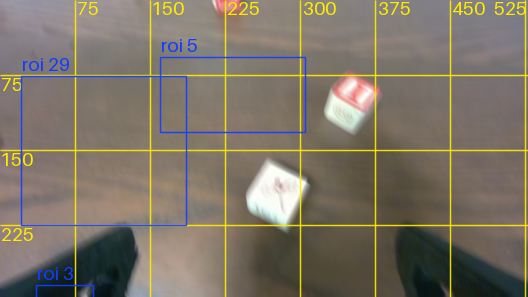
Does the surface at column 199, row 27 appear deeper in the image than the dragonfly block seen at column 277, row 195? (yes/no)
yes
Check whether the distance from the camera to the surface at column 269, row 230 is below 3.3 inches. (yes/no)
no
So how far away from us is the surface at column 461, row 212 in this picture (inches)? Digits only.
7.6
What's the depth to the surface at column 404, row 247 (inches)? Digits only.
3.5
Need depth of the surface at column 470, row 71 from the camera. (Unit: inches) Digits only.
10.6
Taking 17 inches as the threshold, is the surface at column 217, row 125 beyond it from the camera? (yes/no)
no
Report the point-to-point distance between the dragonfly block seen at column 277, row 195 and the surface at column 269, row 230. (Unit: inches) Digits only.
1.3
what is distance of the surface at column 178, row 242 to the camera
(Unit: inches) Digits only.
7.2
